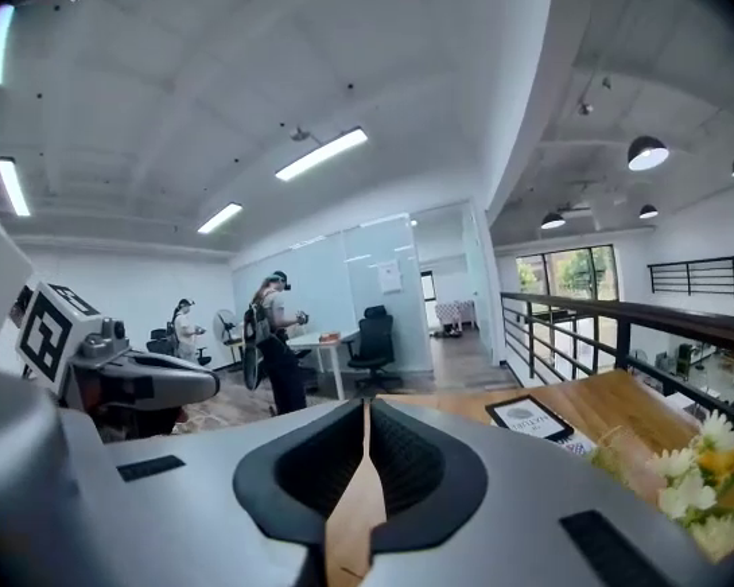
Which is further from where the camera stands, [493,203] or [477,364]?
[477,364]

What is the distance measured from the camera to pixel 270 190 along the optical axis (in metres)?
3.444

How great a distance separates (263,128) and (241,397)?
3.868 metres

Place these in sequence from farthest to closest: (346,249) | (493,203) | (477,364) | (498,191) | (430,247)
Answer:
(430,247) > (346,249) > (477,364) > (493,203) > (498,191)

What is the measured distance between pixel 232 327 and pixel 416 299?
4.050 meters

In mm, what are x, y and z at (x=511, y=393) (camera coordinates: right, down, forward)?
(522, 365, 599)

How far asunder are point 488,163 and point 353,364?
110.93 inches

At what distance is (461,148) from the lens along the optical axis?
243.9 centimetres

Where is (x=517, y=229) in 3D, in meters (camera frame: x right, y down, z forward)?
(3.779, -1.634, 4.295)

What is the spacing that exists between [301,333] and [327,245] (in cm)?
165.6

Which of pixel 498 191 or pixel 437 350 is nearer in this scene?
pixel 498 191

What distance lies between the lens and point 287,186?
134.41 inches

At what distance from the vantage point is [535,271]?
15.455 ft

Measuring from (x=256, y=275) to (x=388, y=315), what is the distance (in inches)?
118.71

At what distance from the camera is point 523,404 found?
451 mm

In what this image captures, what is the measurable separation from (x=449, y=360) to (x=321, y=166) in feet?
12.524

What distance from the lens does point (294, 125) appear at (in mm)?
2232

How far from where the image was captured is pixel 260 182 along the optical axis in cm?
318.7

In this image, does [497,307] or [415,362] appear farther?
[415,362]

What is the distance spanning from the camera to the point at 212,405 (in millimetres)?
2346

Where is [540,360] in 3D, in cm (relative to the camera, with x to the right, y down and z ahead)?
(157.7, 60.4, 145.5)

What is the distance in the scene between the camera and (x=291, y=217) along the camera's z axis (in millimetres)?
3663

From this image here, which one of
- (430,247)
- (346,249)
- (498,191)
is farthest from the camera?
(430,247)
